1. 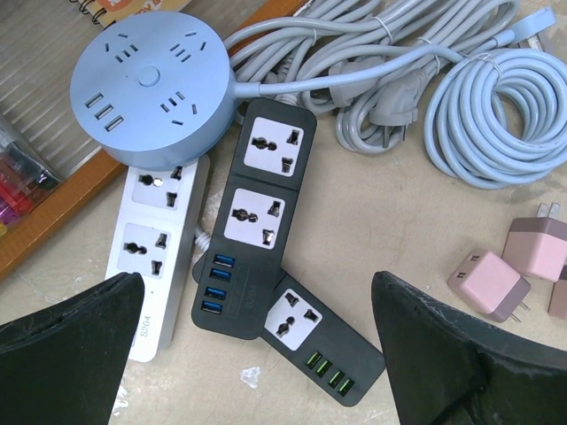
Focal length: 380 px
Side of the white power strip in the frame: left.
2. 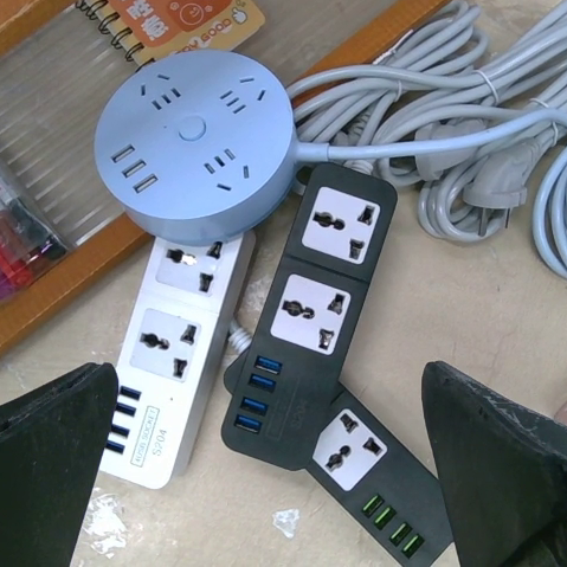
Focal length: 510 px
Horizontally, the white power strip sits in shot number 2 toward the left.
